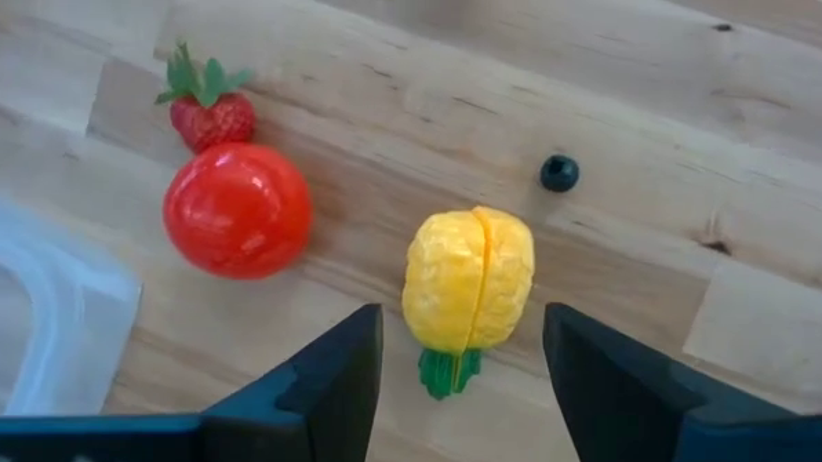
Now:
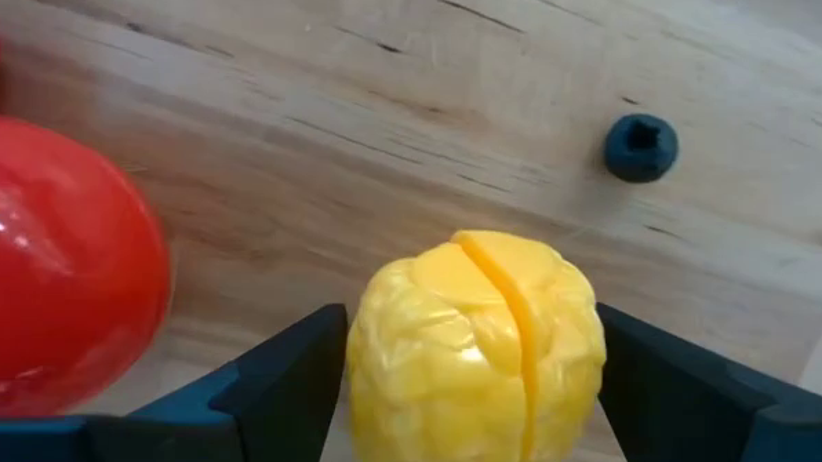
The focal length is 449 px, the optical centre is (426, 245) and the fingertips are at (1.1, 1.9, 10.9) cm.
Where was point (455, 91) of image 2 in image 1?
[460, 142]
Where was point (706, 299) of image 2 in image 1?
[617, 271]
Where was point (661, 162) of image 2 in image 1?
[567, 180]
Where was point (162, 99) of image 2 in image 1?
[317, 142]
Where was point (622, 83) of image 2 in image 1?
[554, 140]
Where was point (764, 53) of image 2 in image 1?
[641, 125]
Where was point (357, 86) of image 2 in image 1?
[410, 138]
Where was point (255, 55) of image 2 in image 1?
[363, 124]
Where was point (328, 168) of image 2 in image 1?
[393, 180]
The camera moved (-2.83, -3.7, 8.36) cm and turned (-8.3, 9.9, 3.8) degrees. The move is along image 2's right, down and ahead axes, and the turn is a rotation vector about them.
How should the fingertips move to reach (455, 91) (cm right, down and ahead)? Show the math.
Match in image 1: (460, 142)
Lens distortion: small
With the camera's turn undone = (460, 142) rotated by (8.3, -9.9, -3.8) degrees = (372, 71)
Parallax in x = 372 − 455 = -83 px
Pixels from centre = 372 − 426 = -54 px
Depth = (focal length × move right − pixels from centre × move ahead) ÷ parallax = (449 × (-2.83) − (-54) × 8.36) ÷ (-83) = (-1270.67 − (-451.44)) ÷ (-83) = -819.23 ÷ (-83) = 9.9 cm
Right of the camera = (x − centre x) × depth ÷ focal length = (455 − 426) × 9.9 ÷ 449 = 0.6 cm
Down from the camera = (y − centre y) × depth ÷ focal length = (91 − 245) × 9.9 ÷ 449 = -3.4 cm
Offset = (right, down, depth) − fingertips = (0.6, -3.4, 9.9) − (1.1, 1.9, 10.9) = (-0.5, -5.3, -1.0) cm
If I closed now, would that point be between the fingertips? no
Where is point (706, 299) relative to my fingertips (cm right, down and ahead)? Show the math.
Match in image 1: (617, 271)
Lens distortion: small
With the camera's turn undone = (617, 271) rotated by (8.3, -9.9, -3.8) degrees = (530, 196)
Parallax in x = 530 − 706 = -176 px
Pixels from centre = 530 − 426 = 104 px
Depth = (focal length × move right − pixels from centre × move ahead) ÷ parallax = (449 × (-2.83) − 104 × 8.36) ÷ (-176) = (-1270.67 − 869.44) ÷ (-176) = -2140.11 ÷ (-176) = 12.2 cm
Right of the camera = (x − centre x) × depth ÷ focal length = (706 − 426) × 12.2 ÷ 449 = 7.6 cm
Down from the camera = (y − centre y) × depth ÷ focal length = (299 − 245) × 12.2 ÷ 449 = 1.5 cm
Offset = (right, down, depth) − fingertips = (7.6, 1.5, 12.2) − (1.1, 1.9, 10.9) = (6.5, -0.4, 1.3) cm
If I closed now, would that point be between the fingertips? no
